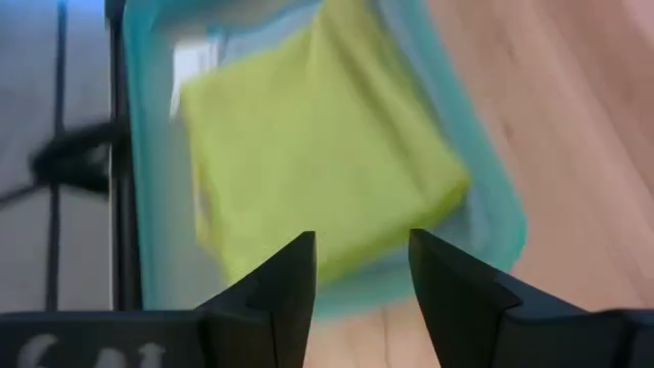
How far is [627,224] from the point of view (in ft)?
0.534

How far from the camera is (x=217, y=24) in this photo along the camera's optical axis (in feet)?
0.946

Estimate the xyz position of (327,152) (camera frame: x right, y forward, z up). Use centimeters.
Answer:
(-0.1, 19.7, 2.1)

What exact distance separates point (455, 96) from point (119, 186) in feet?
0.865

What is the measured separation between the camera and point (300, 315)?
79 millimetres

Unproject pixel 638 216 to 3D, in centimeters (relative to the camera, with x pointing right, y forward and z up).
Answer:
(15.3, 16.2, -1.4)

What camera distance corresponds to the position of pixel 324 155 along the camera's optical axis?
19.7cm

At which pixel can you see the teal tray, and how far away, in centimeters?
(491, 184), 18.8 centimeters

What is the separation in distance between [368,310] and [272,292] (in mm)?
142

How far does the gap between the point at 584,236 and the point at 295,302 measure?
0.547 feet

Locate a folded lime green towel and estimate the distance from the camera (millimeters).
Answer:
(318, 168), 196 millimeters

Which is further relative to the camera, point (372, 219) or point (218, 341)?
point (372, 219)

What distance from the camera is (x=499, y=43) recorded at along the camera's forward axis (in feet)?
0.674

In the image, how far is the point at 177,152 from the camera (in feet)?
0.877

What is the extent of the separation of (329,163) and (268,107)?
0.059m

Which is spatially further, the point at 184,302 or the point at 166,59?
the point at 166,59

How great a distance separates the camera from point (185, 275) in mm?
239

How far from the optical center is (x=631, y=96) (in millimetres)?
175

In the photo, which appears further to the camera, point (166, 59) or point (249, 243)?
point (166, 59)
